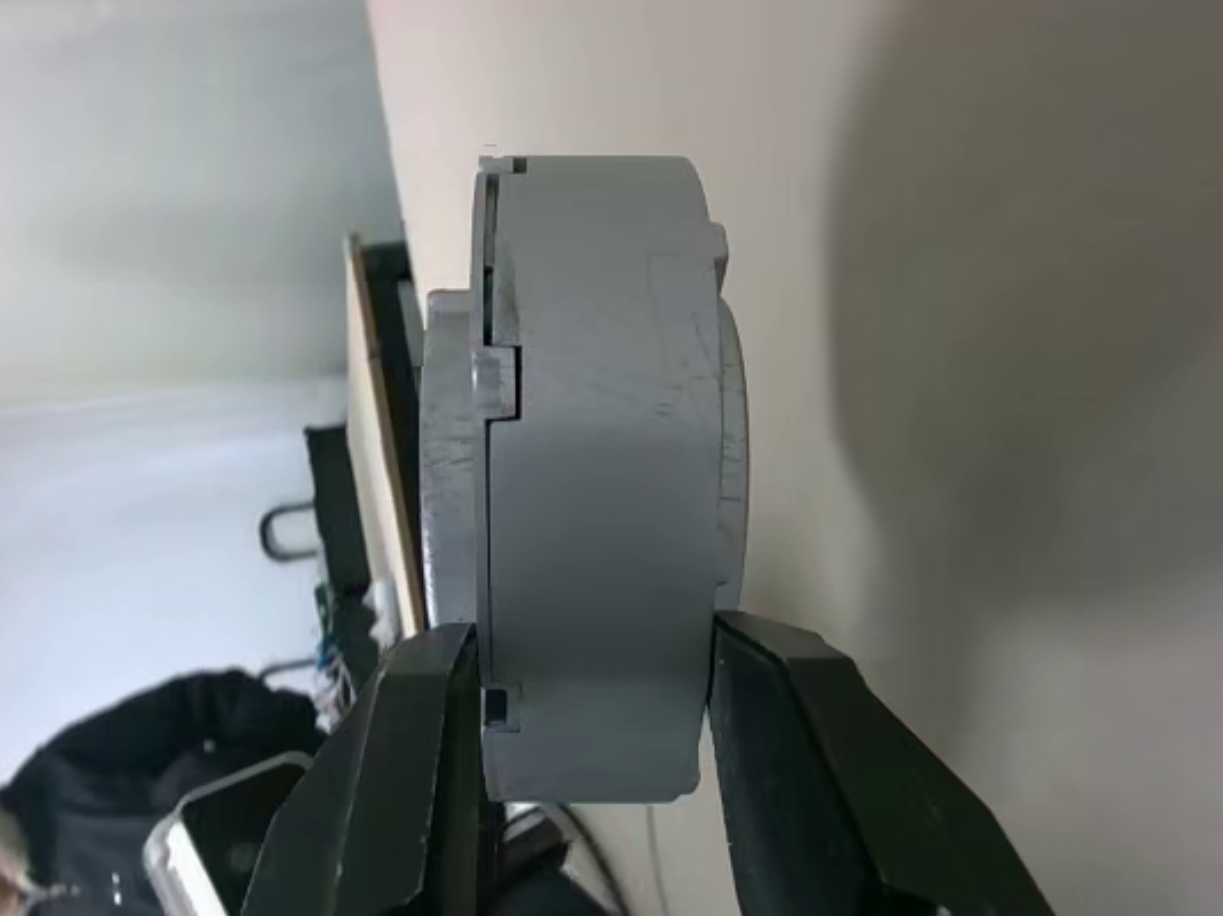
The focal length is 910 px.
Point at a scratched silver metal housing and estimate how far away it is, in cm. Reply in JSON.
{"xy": [580, 378], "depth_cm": 9.2}
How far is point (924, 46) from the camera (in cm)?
13.4
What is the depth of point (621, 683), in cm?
9.8
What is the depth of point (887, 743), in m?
0.071
